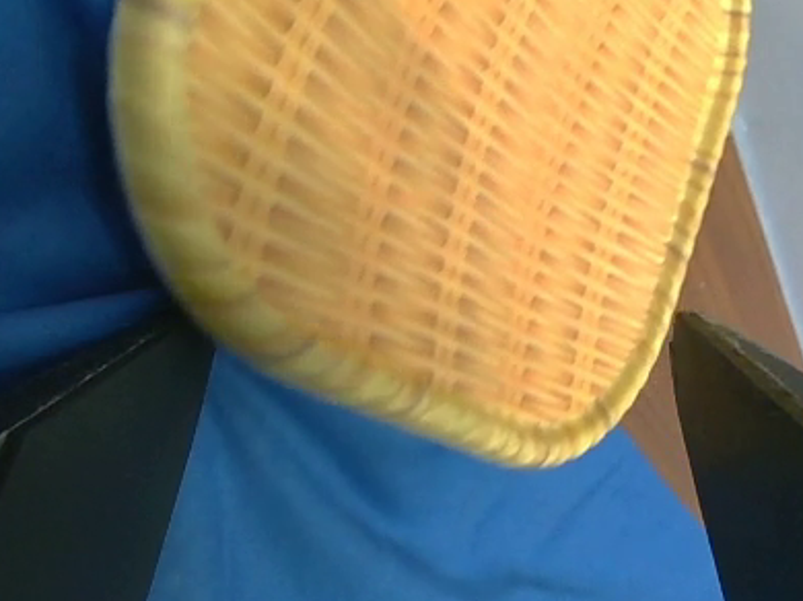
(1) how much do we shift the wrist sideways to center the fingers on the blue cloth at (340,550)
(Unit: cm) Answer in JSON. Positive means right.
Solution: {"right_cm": -2.4}
